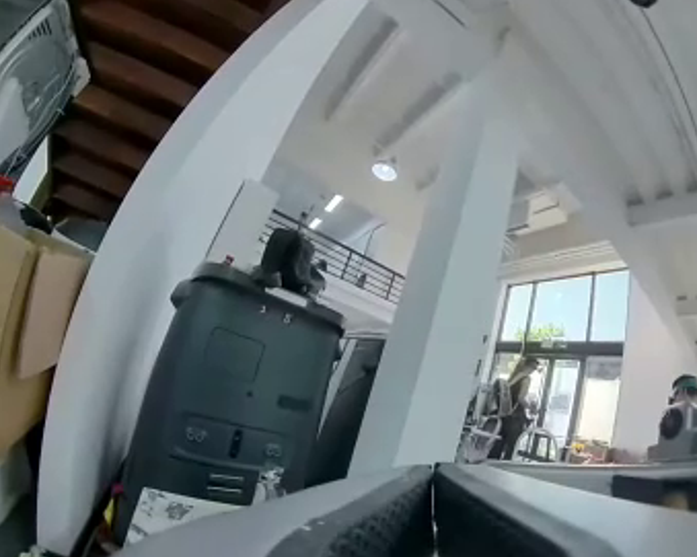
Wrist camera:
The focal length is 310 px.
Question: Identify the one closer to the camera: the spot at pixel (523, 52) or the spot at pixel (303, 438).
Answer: Looking at the spot at pixel (523, 52) and the spot at pixel (303, 438), the camera sits closer to the spot at pixel (303, 438).

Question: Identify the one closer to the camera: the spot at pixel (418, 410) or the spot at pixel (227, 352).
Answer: Looking at the spot at pixel (418, 410) and the spot at pixel (227, 352), the camera sits closer to the spot at pixel (418, 410).

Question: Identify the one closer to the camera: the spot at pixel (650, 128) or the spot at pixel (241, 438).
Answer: Looking at the spot at pixel (650, 128) and the spot at pixel (241, 438), the camera sits closer to the spot at pixel (241, 438).

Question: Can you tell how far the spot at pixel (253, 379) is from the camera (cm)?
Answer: The picture puts the spot at pixel (253, 379) at a depth of 89.3 cm.

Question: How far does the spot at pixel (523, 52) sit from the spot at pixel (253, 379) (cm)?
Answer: The distance from the spot at pixel (253, 379) to the spot at pixel (523, 52) is 192.1 cm.

